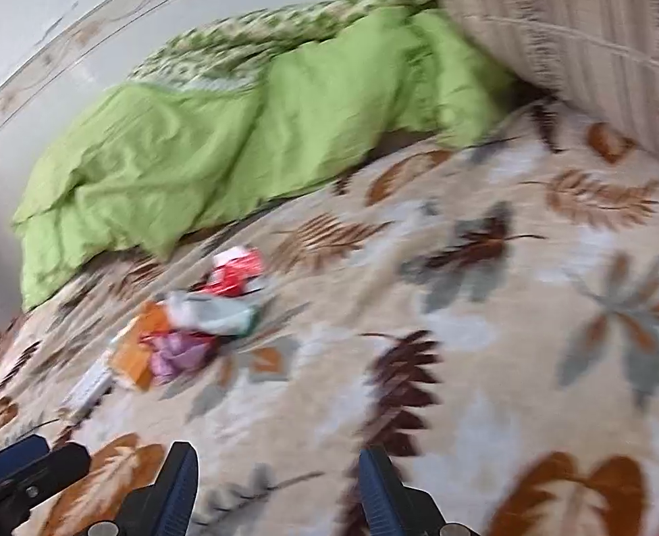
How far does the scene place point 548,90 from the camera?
57.9 centimetres

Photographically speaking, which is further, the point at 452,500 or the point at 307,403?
the point at 307,403

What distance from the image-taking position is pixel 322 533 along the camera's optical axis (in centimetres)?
21.8

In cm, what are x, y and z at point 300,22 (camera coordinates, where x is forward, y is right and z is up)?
(75.5, -4.2, 51.5)

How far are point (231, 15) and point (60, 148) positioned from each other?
1.644ft

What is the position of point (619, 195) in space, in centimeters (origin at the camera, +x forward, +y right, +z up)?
(38.7, 33.2, 9.9)

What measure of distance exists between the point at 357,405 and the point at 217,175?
51.9cm

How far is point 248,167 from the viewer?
27.98 inches

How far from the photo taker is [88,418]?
0.404 meters

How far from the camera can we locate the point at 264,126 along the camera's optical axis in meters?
0.707

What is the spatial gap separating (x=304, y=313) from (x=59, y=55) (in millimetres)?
971

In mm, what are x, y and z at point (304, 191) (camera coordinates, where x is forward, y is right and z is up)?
(697, -41, 130)

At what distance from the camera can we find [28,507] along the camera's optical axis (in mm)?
124

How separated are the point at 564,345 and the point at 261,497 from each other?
0.802 ft

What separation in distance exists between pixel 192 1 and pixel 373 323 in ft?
2.979

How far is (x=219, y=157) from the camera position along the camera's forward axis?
68.3 centimetres

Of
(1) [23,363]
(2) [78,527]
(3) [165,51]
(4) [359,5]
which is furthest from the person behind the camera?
(3) [165,51]

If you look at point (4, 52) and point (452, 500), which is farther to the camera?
point (4, 52)

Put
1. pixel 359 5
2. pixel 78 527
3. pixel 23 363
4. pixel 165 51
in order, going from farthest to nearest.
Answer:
1. pixel 165 51
2. pixel 359 5
3. pixel 23 363
4. pixel 78 527

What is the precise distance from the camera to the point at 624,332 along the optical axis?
0.250m

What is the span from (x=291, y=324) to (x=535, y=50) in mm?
539

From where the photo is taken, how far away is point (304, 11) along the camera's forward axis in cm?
75.3

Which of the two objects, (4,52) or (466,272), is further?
(4,52)
